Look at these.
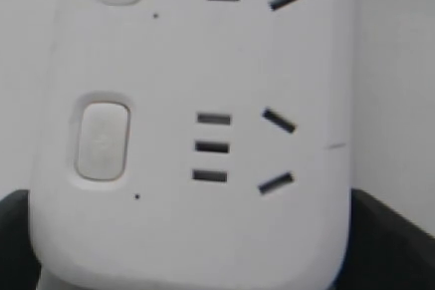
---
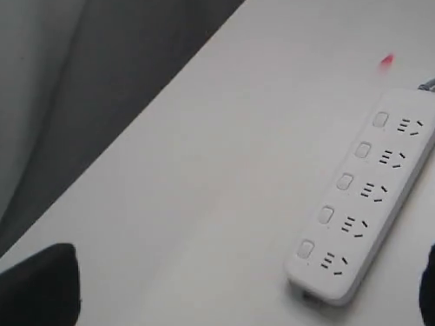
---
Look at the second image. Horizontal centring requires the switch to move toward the left.
